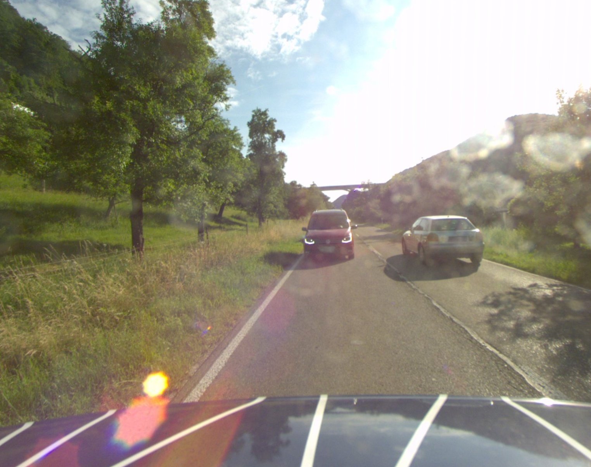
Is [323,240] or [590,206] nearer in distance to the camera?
[590,206]

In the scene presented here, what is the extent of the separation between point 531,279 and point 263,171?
22843 mm

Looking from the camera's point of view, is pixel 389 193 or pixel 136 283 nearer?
pixel 136 283

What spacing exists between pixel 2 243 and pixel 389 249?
551 inches

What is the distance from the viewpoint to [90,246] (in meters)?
13.6

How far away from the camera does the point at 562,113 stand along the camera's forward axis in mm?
9510

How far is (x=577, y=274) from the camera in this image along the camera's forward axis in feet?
24.0

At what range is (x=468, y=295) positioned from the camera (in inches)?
262

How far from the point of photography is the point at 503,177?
2482 inches

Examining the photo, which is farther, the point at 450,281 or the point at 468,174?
the point at 468,174

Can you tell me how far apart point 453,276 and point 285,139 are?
22711 mm

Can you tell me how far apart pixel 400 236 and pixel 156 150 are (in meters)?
17.7

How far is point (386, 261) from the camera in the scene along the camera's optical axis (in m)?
11.9

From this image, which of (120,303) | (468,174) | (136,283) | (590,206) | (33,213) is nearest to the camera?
(120,303)

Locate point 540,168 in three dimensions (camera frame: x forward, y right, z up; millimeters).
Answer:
(10255, 7643, 2007)

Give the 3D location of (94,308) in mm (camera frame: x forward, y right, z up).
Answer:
(6081, -3209, -1196)

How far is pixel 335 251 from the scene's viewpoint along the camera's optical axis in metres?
11.9

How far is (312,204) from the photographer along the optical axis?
6285cm

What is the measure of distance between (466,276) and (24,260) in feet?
39.6

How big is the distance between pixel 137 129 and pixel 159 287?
431 cm

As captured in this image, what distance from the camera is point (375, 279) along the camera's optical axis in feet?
28.9

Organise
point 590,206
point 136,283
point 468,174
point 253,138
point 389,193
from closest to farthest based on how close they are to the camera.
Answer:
1. point 136,283
2. point 590,206
3. point 468,174
4. point 253,138
5. point 389,193

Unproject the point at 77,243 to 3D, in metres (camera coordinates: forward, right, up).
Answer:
(13.70, -7.87, -0.33)
